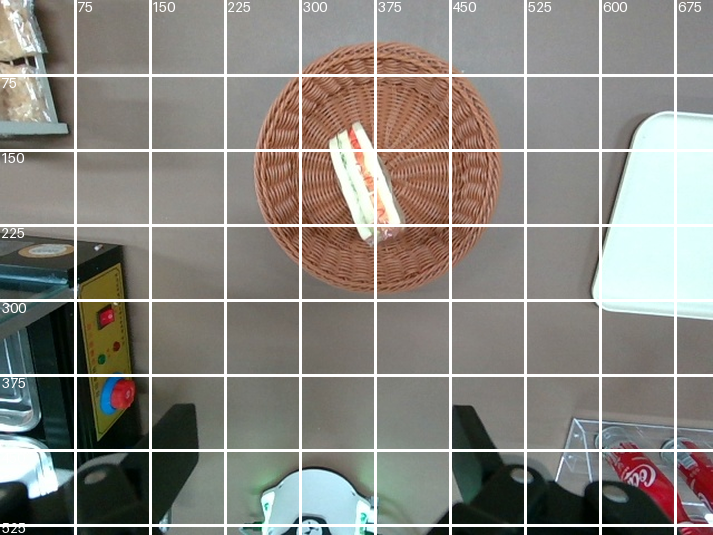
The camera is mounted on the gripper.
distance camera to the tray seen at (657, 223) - 572 millimeters.
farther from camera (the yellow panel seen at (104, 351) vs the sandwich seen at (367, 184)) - The yellow panel.
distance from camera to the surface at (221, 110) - 550 millimeters.
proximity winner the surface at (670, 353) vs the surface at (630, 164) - The surface at (630, 164).
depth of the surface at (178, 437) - 133 millimeters.
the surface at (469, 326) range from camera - 633 millimeters.
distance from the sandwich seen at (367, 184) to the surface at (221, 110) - 227 millimeters.
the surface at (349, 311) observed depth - 633 millimeters.
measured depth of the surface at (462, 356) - 650 millimeters.
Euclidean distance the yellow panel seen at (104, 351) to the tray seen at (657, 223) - 768 millimeters.
